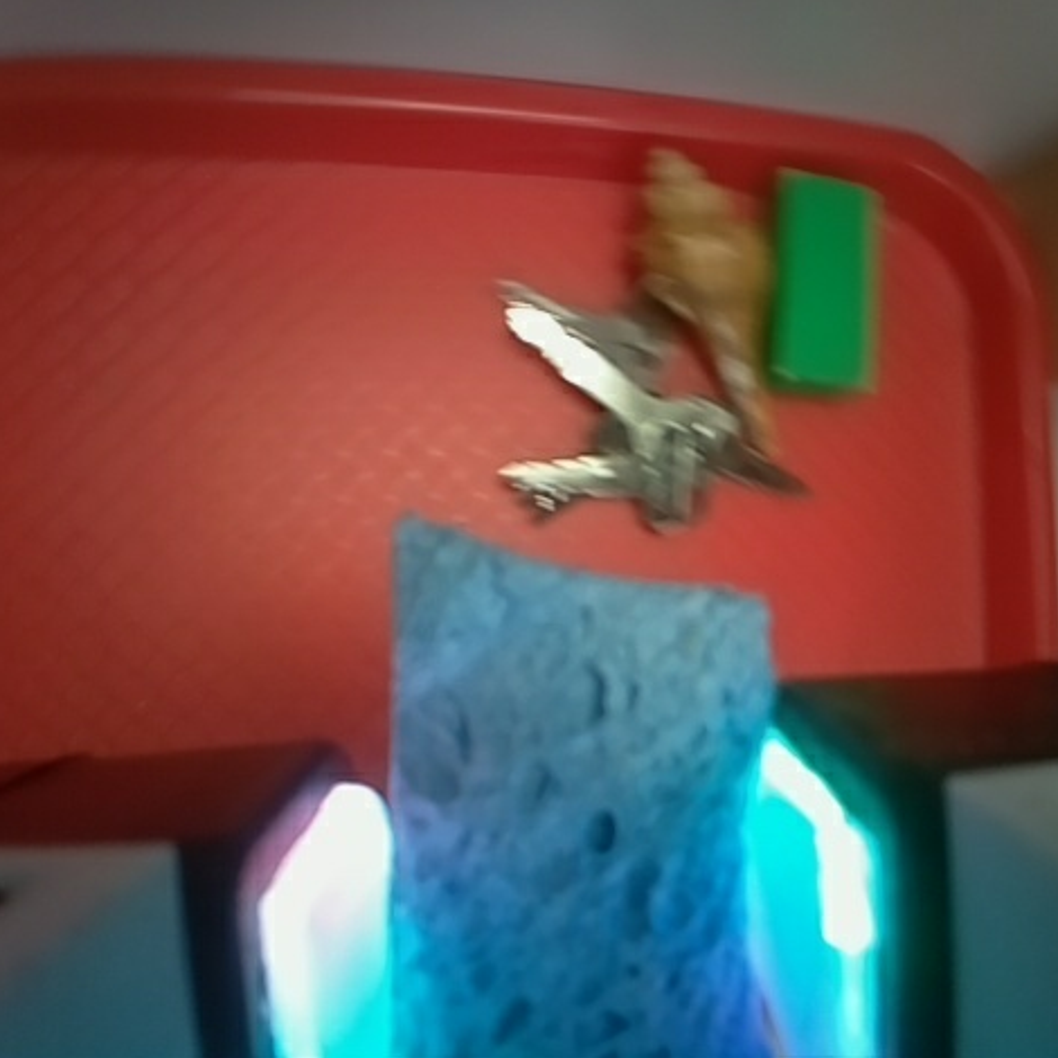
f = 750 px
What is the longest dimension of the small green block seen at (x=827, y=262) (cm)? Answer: 6.1 centimetres
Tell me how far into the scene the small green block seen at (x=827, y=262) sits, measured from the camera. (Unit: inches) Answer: 8.0 inches
